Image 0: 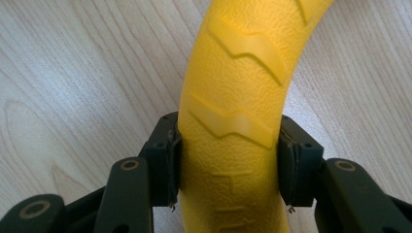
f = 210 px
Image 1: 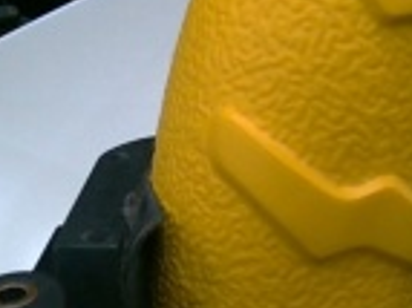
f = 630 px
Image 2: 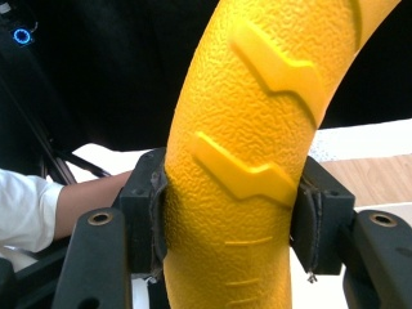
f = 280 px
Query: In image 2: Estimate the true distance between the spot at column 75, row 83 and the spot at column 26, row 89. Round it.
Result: 20 centimeters.
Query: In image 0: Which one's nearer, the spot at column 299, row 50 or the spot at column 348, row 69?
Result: The spot at column 299, row 50.
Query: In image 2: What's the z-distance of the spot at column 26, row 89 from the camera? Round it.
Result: 117 centimeters.
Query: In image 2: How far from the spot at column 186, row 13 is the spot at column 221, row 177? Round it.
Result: 110 centimeters.
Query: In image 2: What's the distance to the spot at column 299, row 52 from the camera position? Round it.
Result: 6 centimeters.
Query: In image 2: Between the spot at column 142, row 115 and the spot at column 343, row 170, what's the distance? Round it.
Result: 101 centimeters.
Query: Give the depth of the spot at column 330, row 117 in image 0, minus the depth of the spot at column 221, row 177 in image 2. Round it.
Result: 4 centimeters.
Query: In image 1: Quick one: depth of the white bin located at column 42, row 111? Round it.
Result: 36 centimeters.
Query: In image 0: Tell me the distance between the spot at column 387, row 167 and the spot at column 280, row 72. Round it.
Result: 10 centimeters.
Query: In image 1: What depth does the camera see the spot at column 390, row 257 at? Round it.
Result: 7 centimeters.
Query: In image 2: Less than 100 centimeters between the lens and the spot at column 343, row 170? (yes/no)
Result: Yes.
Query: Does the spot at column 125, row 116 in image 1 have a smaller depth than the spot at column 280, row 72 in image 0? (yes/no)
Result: No.
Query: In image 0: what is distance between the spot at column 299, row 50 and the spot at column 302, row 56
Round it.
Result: 5 centimeters.
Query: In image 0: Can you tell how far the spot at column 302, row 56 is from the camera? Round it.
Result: 11 centimeters.
